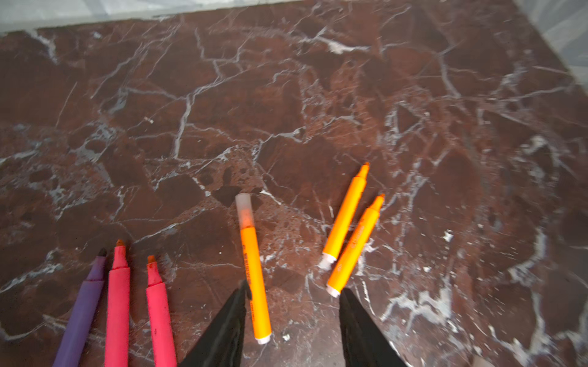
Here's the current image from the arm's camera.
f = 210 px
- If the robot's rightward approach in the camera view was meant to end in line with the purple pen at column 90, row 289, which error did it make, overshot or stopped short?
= overshot
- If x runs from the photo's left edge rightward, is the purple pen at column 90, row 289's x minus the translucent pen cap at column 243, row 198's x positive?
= no
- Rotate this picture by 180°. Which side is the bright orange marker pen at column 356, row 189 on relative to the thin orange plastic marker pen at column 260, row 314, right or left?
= left
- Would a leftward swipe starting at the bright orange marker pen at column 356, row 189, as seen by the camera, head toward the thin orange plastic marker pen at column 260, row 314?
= yes
